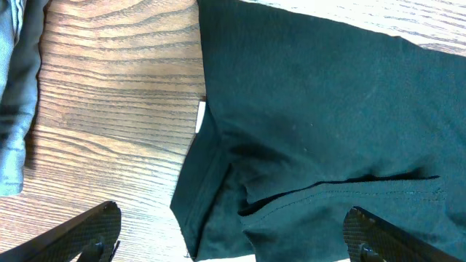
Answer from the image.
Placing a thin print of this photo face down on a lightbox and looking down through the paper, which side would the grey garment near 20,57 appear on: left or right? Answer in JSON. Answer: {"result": "right"}
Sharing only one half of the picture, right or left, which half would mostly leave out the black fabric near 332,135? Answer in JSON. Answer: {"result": "left"}
